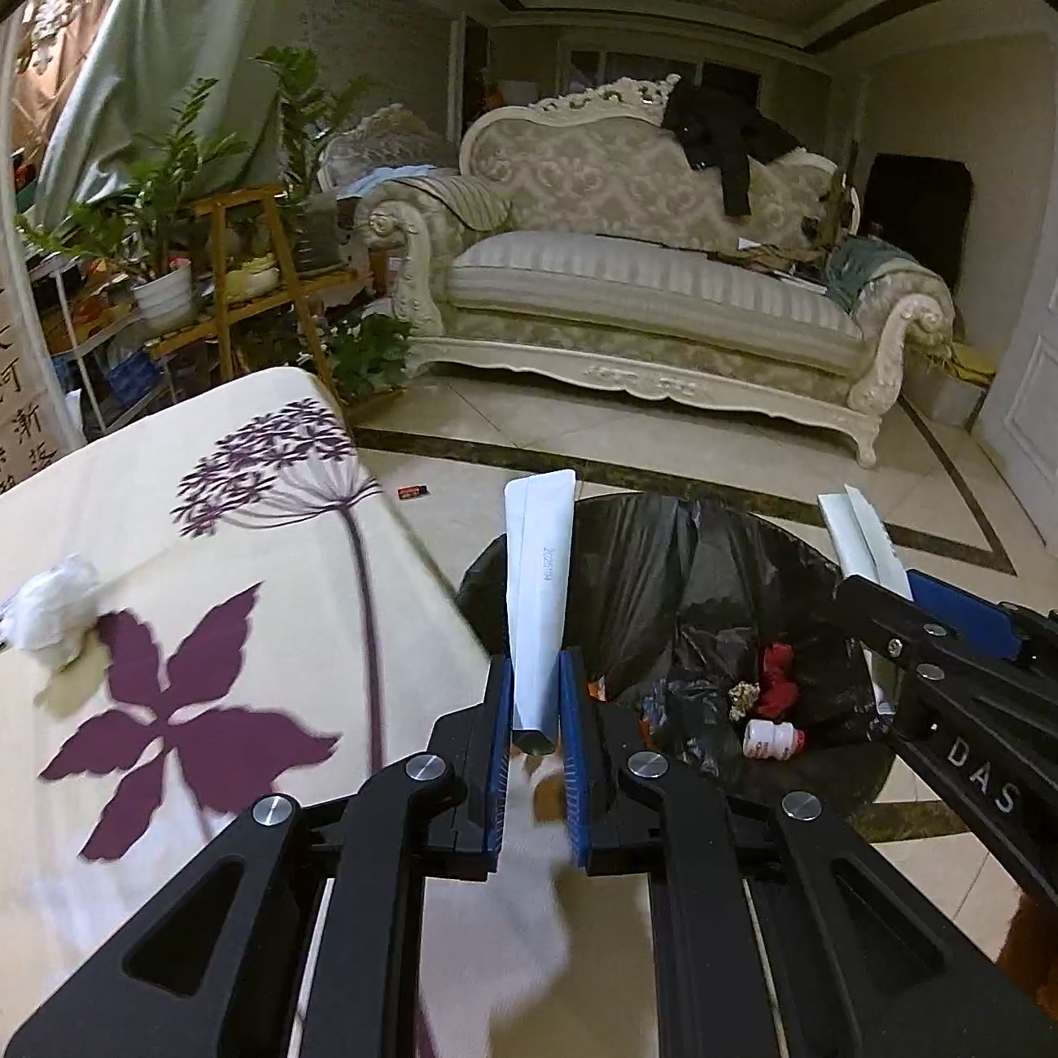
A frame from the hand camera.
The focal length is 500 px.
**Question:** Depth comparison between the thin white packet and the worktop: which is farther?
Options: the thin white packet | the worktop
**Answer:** the worktop

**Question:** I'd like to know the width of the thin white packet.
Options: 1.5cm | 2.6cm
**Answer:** 1.5cm

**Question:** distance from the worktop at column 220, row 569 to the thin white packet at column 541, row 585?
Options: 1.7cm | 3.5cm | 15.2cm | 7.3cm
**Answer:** 15.2cm

